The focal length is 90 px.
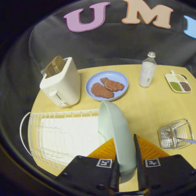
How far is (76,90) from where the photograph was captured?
388mm

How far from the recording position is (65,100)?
1.161ft

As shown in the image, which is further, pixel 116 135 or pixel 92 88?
pixel 92 88

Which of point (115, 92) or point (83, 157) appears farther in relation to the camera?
point (115, 92)

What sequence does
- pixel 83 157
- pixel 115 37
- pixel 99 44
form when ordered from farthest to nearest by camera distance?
pixel 99 44 → pixel 115 37 → pixel 83 157

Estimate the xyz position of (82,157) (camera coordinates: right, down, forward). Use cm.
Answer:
(-2.4, 6.8, 7.3)

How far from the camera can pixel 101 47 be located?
555 mm

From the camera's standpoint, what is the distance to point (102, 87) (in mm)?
417

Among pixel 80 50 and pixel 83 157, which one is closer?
pixel 83 157

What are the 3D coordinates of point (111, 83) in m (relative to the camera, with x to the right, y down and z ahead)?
(0.064, -0.082, 0.424)

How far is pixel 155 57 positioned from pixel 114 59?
33.0cm

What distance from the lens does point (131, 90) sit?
1.314 ft

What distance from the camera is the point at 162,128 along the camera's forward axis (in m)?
0.22

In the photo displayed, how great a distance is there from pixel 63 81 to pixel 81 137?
0.766 feet

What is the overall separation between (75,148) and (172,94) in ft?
1.71

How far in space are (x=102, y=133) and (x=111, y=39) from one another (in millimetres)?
629

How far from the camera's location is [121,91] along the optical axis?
386 mm

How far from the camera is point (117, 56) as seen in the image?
60.6 cm

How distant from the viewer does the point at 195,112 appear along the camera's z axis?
225 millimetres

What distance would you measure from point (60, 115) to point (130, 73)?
1.500 feet

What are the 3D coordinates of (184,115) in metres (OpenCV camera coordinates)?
(0.360, 0.090, 0.241)

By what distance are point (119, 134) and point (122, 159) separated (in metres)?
0.03

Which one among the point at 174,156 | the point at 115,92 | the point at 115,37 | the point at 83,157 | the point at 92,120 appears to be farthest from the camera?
the point at 115,37
